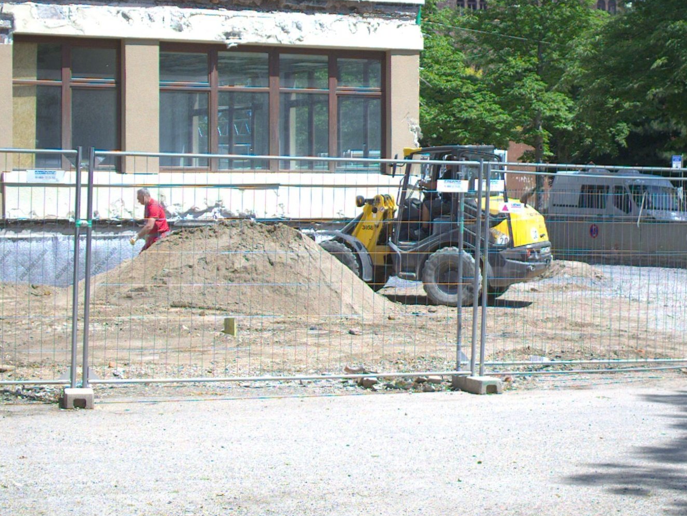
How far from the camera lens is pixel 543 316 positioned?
2532 cm

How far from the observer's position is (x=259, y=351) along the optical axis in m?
19.2

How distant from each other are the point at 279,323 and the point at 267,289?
66.8 inches

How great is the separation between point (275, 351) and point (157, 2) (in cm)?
1692

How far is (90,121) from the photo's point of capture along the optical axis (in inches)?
1495

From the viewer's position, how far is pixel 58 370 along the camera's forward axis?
53.4 feet

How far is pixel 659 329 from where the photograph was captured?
2383 centimetres

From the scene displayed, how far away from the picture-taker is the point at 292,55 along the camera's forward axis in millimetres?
36152

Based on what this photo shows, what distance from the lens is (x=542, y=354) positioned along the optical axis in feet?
61.4

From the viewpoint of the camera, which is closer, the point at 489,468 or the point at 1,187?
the point at 489,468

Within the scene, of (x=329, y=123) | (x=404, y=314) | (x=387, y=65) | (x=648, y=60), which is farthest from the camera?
(x=648, y=60)

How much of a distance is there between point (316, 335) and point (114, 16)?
14.7m

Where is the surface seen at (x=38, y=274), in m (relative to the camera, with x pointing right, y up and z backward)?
(-5.71, -0.31, -33.56)

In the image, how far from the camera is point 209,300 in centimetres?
2467

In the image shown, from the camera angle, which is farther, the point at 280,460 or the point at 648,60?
the point at 648,60

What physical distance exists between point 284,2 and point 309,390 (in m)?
21.3

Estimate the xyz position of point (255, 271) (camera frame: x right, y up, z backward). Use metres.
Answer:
(-1.24, -0.19, -25.07)

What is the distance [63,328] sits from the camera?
72.4 feet

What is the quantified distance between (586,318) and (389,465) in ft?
47.7

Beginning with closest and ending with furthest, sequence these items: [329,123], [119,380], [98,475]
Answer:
1. [98,475]
2. [119,380]
3. [329,123]

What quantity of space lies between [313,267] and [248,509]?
15630mm

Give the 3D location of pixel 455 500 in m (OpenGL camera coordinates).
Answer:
(0.61, -1.32, -9.77)

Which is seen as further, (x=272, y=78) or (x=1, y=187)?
(x=272, y=78)
